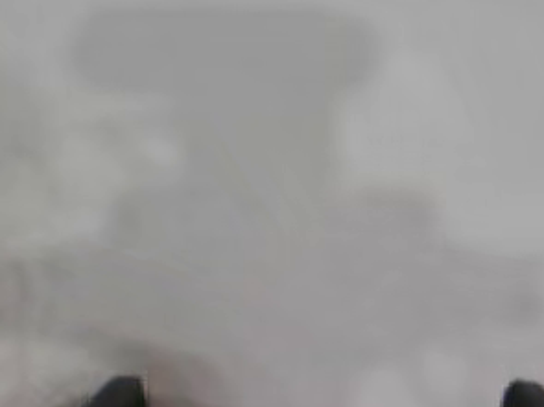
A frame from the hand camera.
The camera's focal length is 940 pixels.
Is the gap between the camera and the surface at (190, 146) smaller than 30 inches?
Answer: yes
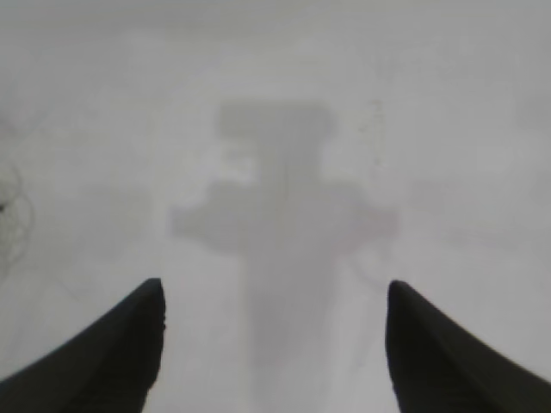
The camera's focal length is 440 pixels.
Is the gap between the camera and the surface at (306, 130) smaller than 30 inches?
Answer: yes
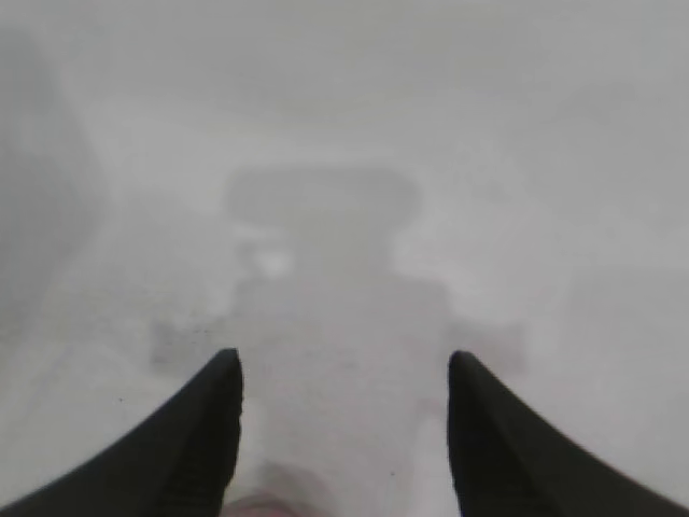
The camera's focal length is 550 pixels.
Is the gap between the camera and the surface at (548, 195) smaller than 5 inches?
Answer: no
